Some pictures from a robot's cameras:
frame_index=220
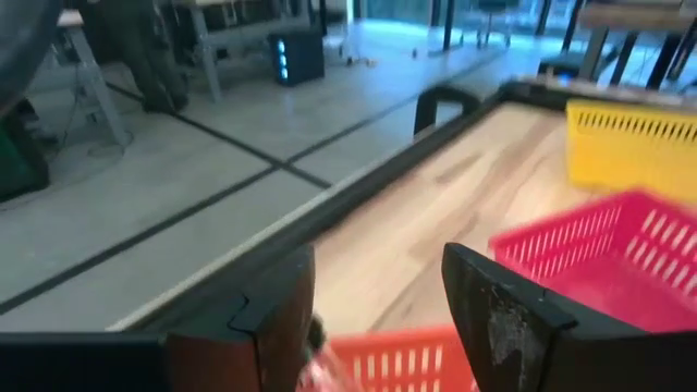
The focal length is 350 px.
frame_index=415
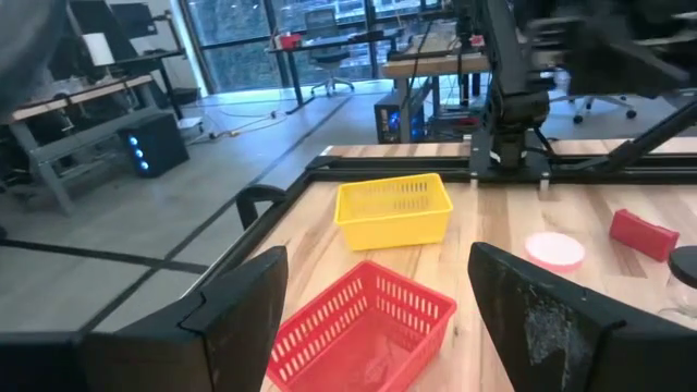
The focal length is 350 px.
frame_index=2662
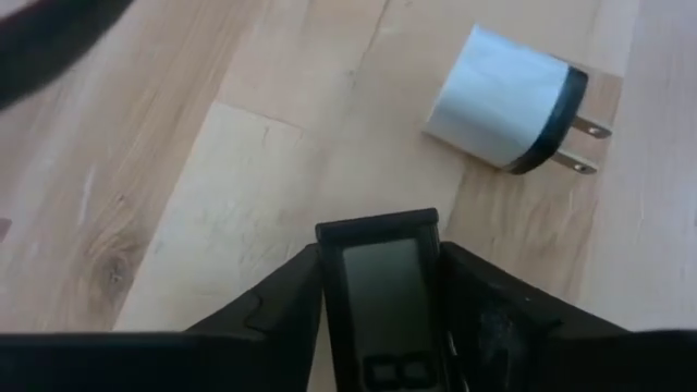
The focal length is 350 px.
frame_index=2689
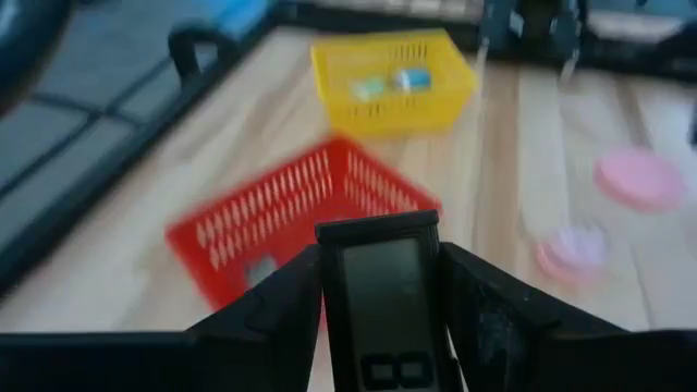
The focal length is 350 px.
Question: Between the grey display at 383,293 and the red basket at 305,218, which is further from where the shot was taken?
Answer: The red basket

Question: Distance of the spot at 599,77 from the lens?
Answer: 436 millimeters

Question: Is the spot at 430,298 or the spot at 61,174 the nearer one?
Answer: The spot at 430,298

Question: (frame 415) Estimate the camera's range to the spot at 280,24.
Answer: 4603 millimeters

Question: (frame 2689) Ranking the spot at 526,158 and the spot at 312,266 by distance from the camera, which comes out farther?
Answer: The spot at 526,158

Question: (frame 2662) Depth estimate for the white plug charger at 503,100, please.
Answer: 87 millimeters

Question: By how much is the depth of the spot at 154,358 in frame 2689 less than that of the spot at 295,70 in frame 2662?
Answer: 82 millimeters

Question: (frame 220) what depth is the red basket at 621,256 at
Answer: 284 millimeters

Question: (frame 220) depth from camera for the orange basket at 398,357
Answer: 176 millimeters

